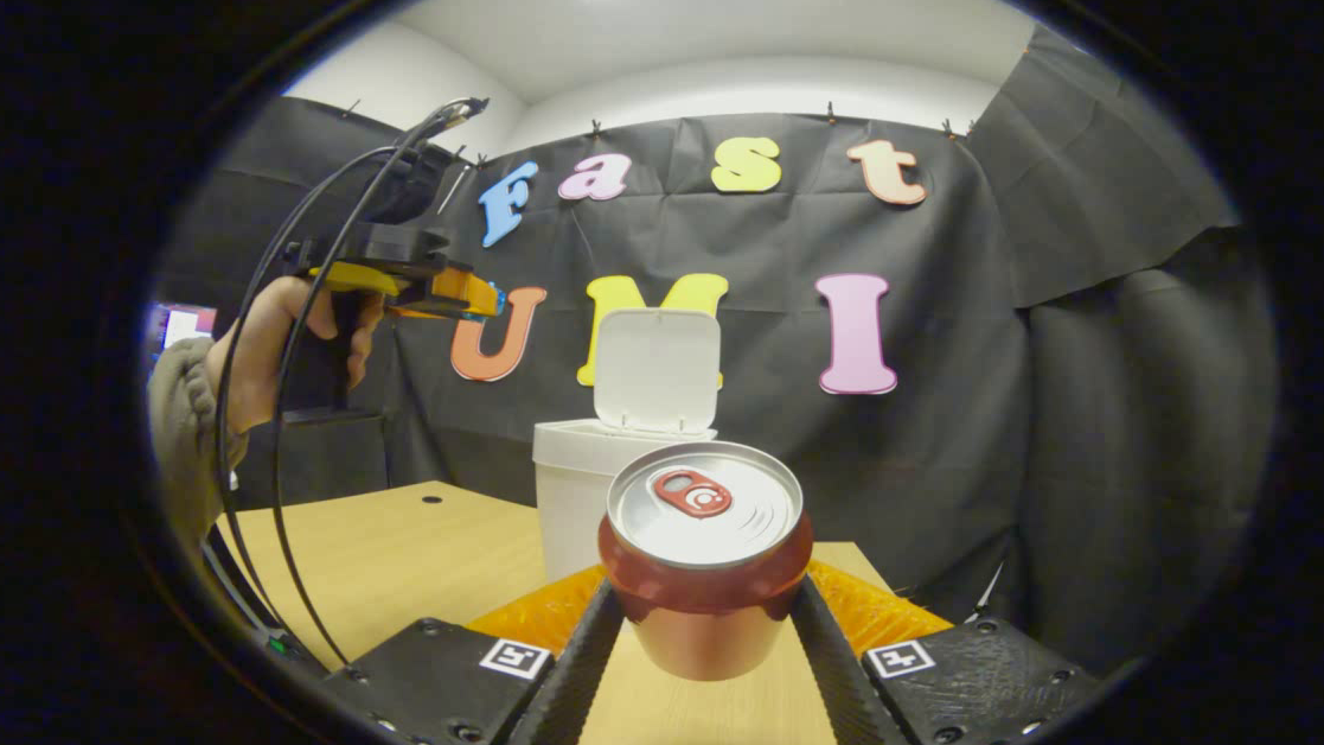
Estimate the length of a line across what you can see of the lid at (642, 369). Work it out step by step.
Real span ~ 19.0 cm
Endpoints: (595, 366), (718, 374)
Span in pixels = sqrt((718 - 595)**2 + (374 - 366)**2) = 123 px
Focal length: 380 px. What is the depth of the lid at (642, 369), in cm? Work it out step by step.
Depth = focal length * real span / span in pixels = 380 * 19.0 / 123 = 58.7 cm
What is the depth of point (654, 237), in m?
0.883
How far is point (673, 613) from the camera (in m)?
0.094
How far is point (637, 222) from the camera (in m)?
0.895
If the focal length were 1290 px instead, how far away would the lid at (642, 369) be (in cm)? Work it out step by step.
Depth = focal length * real span / span in pixels = 1290 * 19.0 / 123 = 199.3 cm
